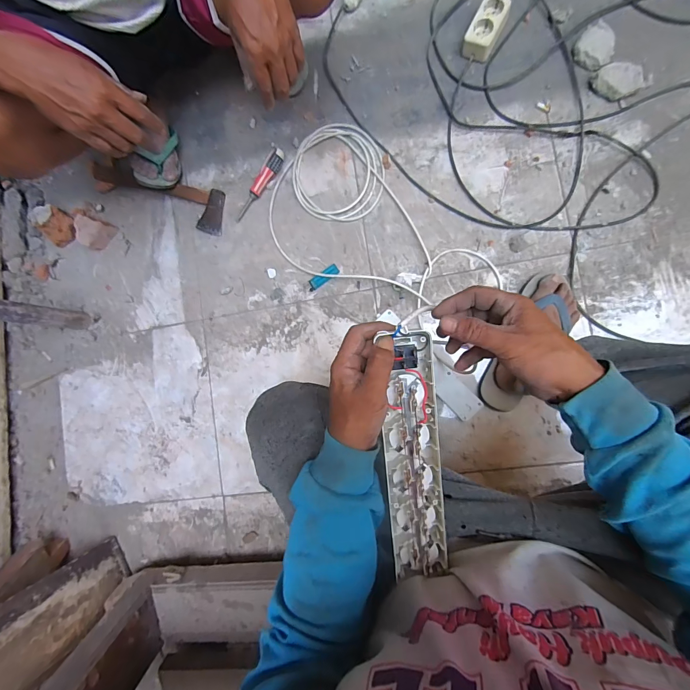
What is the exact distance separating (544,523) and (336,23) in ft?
3.391

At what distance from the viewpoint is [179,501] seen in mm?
785

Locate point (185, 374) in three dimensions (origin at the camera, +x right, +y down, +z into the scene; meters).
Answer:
(-0.365, 0.067, 0.797)

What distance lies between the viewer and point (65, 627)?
65.7 centimetres

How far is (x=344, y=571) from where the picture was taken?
34.2cm

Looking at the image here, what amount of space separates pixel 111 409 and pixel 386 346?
78.0cm

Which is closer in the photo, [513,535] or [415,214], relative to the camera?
[513,535]

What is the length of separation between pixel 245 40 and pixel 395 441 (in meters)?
0.542

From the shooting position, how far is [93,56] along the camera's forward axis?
57.9 centimetres

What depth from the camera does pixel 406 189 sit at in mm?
741

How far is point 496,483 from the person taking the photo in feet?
2.245

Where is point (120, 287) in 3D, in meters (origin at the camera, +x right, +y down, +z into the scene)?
(-0.537, -0.137, 0.836)

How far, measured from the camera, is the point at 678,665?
22.8cm

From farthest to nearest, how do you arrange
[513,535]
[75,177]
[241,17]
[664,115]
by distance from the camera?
[75,177]
[664,115]
[241,17]
[513,535]

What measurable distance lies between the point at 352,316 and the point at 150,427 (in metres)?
0.530

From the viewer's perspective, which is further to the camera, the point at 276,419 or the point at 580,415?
the point at 276,419

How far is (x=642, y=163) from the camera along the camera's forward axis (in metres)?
0.669

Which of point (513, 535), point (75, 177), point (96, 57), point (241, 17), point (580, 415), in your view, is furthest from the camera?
point (75, 177)

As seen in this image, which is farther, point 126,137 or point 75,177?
point 75,177

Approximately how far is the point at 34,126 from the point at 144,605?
82.2 centimetres

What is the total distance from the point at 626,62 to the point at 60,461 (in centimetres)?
147.5

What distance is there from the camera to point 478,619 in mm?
284

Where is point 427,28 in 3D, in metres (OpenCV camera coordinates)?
(0.177, -0.678, 0.747)
